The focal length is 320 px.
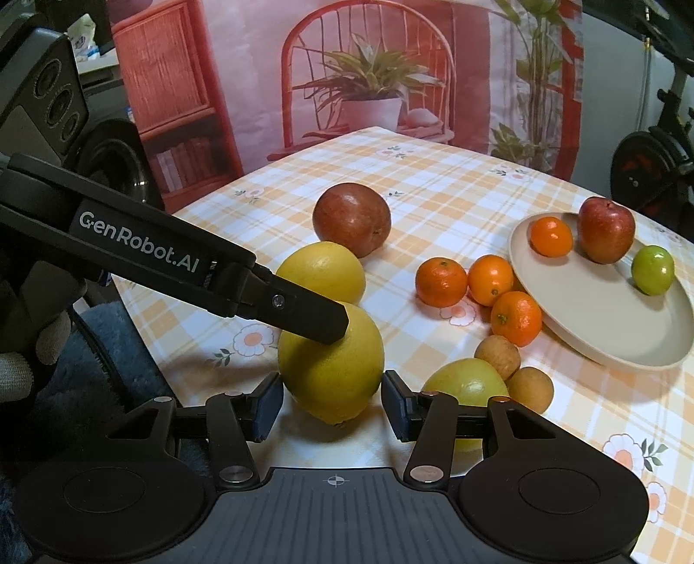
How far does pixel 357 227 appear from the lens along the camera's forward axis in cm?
24.2

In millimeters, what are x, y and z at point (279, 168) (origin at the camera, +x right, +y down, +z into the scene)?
(-85, -216, 480)

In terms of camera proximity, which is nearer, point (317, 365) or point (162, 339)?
point (317, 365)

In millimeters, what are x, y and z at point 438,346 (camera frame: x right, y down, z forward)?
(69, 28, 201)

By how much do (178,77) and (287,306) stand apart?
0.669 metres

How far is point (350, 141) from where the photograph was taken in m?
0.549

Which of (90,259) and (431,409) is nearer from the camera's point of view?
(90,259)

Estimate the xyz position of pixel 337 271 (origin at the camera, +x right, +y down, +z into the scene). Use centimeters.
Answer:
(0.3, -2.0, 19.8)

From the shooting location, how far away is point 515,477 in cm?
5.0

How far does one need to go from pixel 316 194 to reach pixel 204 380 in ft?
0.885

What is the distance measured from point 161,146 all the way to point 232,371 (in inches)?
24.44

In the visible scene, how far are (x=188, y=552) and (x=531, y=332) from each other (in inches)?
7.82

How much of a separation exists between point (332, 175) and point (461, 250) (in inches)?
9.25

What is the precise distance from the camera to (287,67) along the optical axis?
1.758 ft

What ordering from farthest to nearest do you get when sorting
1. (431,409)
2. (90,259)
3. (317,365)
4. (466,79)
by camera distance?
(466,79), (317,365), (431,409), (90,259)

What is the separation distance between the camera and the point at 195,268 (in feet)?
0.262

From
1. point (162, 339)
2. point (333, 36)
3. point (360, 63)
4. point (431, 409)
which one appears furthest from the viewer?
point (360, 63)

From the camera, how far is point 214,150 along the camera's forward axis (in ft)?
2.046

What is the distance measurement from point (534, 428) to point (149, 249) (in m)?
0.109

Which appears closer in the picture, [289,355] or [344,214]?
[289,355]

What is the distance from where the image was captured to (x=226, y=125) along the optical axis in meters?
0.594

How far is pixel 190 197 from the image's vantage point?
678mm

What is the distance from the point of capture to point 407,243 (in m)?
0.288
